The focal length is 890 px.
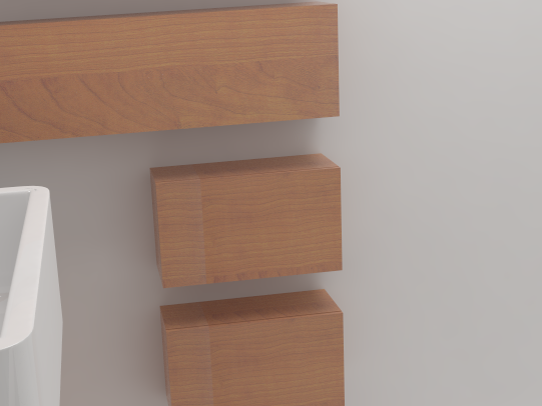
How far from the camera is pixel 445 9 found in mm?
2142

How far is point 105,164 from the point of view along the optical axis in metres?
2.06

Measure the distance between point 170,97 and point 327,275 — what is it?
2.13 feet

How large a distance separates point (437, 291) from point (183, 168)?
75cm

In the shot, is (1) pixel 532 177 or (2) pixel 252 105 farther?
(1) pixel 532 177

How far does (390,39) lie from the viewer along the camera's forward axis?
84.0 inches

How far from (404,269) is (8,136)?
105 centimetres

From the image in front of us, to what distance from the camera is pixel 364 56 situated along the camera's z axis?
2.13 m

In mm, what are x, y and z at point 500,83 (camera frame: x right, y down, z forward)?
(558, -293, 2219)

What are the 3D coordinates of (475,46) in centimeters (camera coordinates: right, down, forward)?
(49, -38, 218)

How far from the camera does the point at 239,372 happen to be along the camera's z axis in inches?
82.2

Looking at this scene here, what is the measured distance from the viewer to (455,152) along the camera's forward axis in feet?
7.35

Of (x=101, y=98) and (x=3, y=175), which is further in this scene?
(x=3, y=175)

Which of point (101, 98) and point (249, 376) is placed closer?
point (101, 98)

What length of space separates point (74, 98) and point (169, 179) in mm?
279

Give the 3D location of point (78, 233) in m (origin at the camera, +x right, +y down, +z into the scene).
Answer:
(-0.46, 0.07, 2.09)

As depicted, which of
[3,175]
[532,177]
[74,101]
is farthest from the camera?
[532,177]

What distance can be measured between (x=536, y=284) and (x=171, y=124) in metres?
1.09

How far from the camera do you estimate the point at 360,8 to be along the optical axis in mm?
2097

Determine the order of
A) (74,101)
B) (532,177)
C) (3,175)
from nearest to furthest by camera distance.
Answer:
(74,101) → (3,175) → (532,177)

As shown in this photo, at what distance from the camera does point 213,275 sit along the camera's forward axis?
6.61 feet

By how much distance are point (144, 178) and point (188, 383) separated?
492mm

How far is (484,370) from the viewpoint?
2.42 metres
